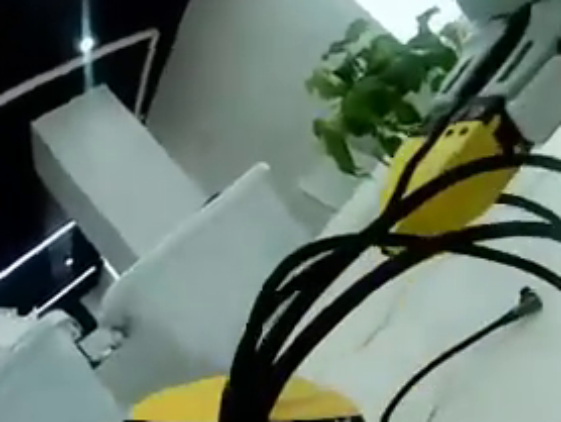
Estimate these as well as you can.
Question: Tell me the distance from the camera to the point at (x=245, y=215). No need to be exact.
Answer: Somewhere near 0.8 metres.

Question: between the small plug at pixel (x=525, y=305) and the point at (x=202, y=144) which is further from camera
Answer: The point at (x=202, y=144) lies farther out.

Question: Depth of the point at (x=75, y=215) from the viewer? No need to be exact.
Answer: The point at (x=75, y=215) sits about 3.2 metres away.

